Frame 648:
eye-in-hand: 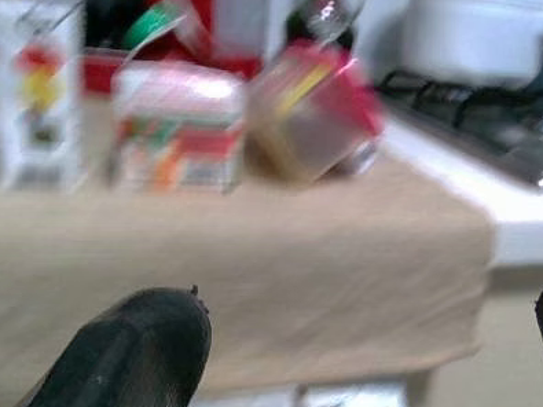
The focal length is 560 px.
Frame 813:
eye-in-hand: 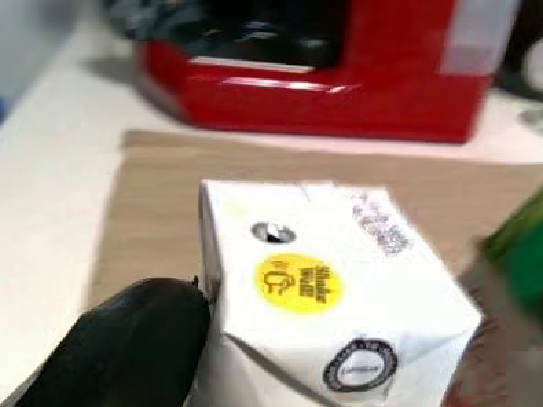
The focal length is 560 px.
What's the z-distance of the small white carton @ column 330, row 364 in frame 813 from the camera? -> 0.084 m.
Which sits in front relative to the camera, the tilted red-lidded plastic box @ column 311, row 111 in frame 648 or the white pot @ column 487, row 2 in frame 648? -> The tilted red-lidded plastic box.
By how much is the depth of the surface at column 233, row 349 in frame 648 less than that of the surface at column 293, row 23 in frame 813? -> 0.083 m.
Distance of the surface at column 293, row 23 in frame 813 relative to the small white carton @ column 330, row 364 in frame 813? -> 0.350 m.
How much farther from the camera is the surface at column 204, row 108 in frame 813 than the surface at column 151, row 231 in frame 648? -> 0.069 m.
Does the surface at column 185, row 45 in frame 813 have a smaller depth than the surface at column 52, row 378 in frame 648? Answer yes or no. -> No.
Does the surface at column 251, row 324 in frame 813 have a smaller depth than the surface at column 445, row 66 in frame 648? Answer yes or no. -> Yes.
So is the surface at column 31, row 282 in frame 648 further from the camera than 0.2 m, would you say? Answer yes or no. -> Yes.
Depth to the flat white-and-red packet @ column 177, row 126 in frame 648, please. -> 0.325 m.
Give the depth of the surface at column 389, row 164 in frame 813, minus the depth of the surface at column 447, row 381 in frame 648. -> -0.058 m.
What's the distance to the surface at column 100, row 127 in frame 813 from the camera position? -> 0.354 m.
